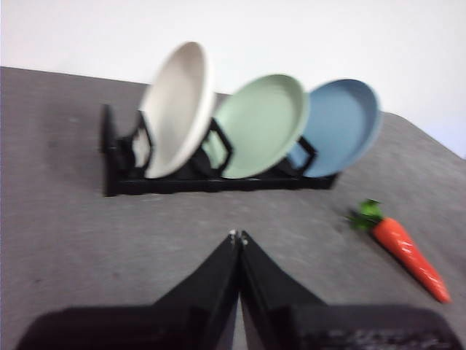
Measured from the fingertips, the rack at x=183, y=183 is 0.359 metres away.
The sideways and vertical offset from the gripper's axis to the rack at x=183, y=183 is 0.081 metres left and 0.108 metres down.
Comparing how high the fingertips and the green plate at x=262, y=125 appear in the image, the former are lower.
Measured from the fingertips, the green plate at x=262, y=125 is 0.445 metres away.
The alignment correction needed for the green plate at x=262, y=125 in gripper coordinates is 0.041 metres right and 0.044 metres down.
